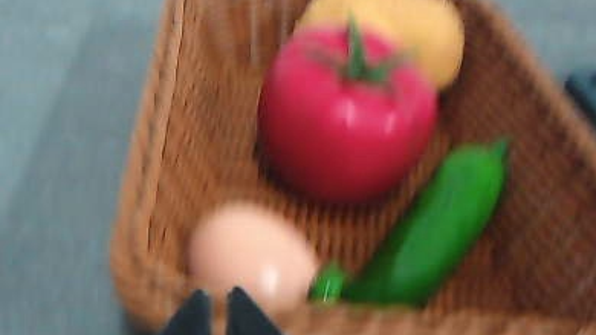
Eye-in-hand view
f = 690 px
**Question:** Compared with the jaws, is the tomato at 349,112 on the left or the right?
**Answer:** right

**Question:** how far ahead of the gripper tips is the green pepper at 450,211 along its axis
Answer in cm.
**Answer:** about 15.5cm

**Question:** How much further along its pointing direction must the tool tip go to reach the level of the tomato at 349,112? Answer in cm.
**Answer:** about 16.4cm

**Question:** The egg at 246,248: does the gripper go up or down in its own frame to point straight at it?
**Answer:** down

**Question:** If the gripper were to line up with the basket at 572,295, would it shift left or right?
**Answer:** right

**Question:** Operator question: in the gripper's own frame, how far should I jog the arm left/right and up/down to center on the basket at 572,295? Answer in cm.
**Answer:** right: 13.2cm; down: 7.5cm

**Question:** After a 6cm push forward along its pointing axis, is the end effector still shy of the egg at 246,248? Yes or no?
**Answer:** yes

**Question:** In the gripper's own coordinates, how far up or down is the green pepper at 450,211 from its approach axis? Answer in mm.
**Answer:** down: 56mm

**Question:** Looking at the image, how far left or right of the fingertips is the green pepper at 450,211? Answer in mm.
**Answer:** right: 94mm

